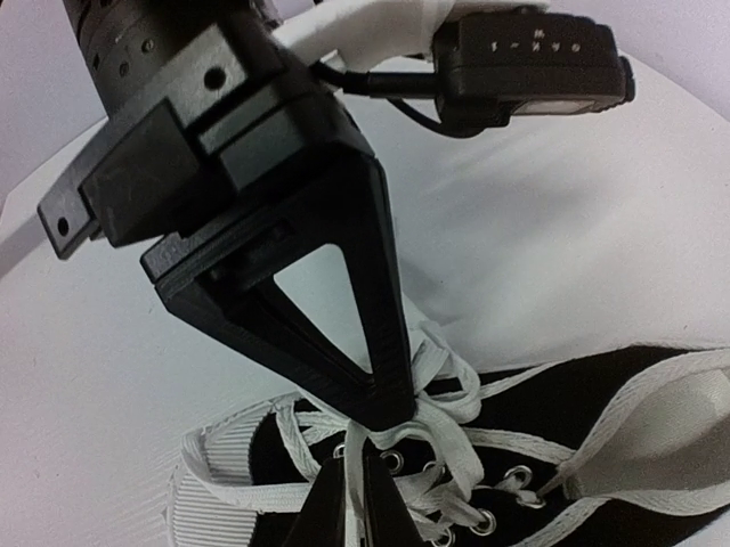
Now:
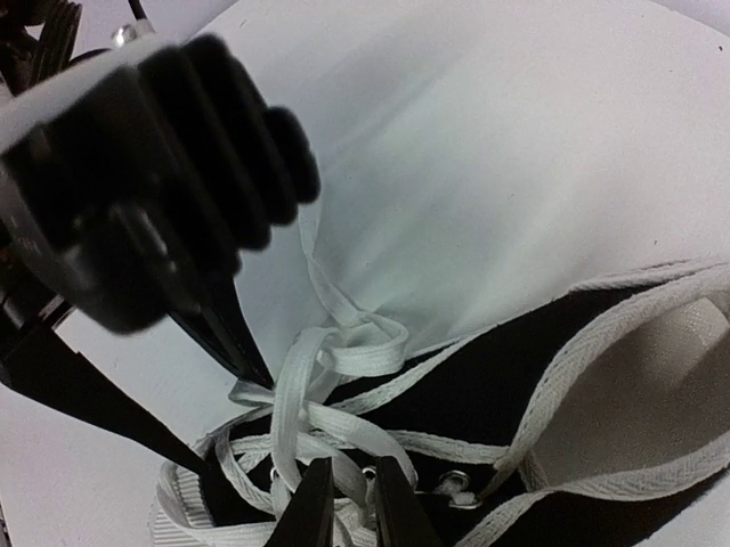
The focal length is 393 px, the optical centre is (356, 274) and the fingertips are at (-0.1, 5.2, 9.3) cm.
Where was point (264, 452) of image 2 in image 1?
[332, 429]
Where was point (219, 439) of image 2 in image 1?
[282, 408]
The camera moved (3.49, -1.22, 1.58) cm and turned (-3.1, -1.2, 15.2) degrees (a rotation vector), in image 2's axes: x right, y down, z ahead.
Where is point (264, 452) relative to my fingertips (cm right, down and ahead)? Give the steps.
In image 1: (332, 429)
Lens distortion: too large to triangulate
Depth by eye ≈ 12.1 cm
Right of the camera ≈ -3.1 cm
Down from the camera ≈ 6.0 cm
Offset = (right, down, depth) - fingertips = (-3.1, 6.0, 12.1) - (-0.1, 5.2, 9.3) = (-3.0, 0.8, 2.8) cm
Is that point where the fingertips would close? no
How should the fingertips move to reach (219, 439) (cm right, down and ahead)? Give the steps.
In image 1: (282, 408)
Lens distortion: too large to triangulate
Depth by eye ≈ 13.2 cm
Right of the camera ≈ -5.1 cm
Down from the camera ≈ 6.2 cm
Offset = (right, down, depth) - fingertips = (-5.1, 6.2, 13.2) - (-0.1, 5.2, 9.3) = (-5.0, 1.0, 3.9) cm
Is that point where the fingertips would close? no
